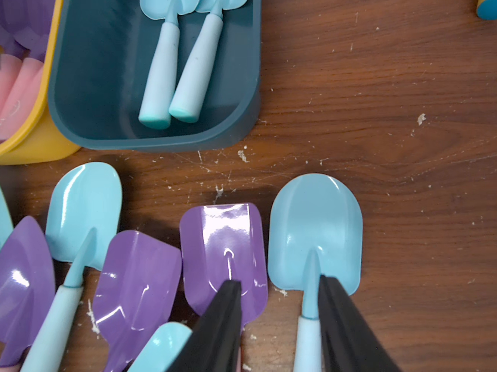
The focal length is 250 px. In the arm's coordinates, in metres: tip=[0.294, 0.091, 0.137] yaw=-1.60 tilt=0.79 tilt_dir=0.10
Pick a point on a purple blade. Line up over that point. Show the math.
Purple blade: at (220, 231)
Where the gripper would land: (294, 266)
Offset right in the image ≈ -0.059 m
Offset up in the image ≈ 0.025 m
Image right, in the arm's axes = (cos(yaw), sin(yaw)) = (cos(-1.60), sin(-1.60)) = (-0.029, -1.000)
Image up, in the arm's axes = (-sin(yaw), cos(yaw)) = (1.000, -0.029)
Move = offset right × image right + offset up × image up = -0.059 × (-0.029, -1.000) + 0.025 × (1.000, -0.029) = (0.027, 0.058) m
Target = tip + move = (0.294, 0.091) + (0.027, 0.058) = (0.321, 0.149) m
Distance to move = √(0.027² + 0.058²) = 0.064 m
Lined up to begin with (within 0.02 m)? 0.064 ≥ 0.02, so no
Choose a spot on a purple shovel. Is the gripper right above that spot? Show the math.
Purple shovel: at (18, 294)
Where the gripper would land: (294, 266)
Offset right in the image ≈ -0.246 m
Offset up in the image ≈ -0.027 m
Image right, in the arm's axes = (cos(yaw), sin(yaw)) = (cos(-1.60), sin(-1.60)) = (-0.029, -1.000)
Image up, in the arm's axes = (-sin(yaw), cos(yaw)) = (1.000, -0.029)
Move = offset right × image right + offset up × image up = -0.246 × (-0.029, -1.000) + (-0.027) × (1.000, -0.029) = (-0.020, 0.247) m
Target = tip + move = (0.294, 0.091) + (-0.020, 0.247) = (0.274, 0.338) m
Distance to move = √((-0.020)² + 0.247²) = 0.248 m
Lined up (within 0.02 m)? 0.248 ≥ 0.02, so no
